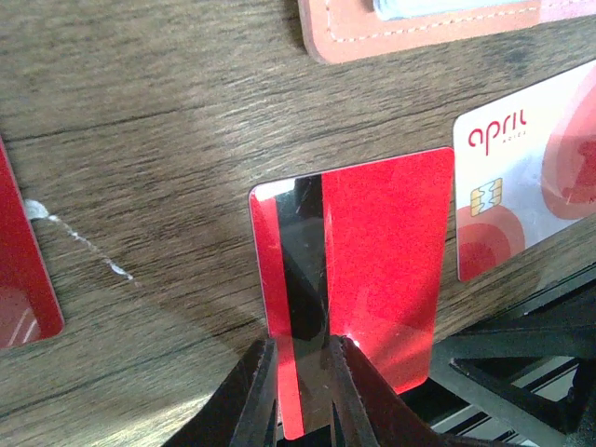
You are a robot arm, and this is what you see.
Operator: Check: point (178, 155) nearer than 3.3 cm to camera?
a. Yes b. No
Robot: b
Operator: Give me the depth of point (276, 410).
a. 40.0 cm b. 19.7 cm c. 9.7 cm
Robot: c
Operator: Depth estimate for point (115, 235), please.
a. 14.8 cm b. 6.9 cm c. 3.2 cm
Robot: b
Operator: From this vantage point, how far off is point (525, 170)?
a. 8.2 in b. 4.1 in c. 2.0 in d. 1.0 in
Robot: b
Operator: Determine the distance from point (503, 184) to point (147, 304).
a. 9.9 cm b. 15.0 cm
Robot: a
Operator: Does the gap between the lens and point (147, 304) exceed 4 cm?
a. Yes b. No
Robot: a
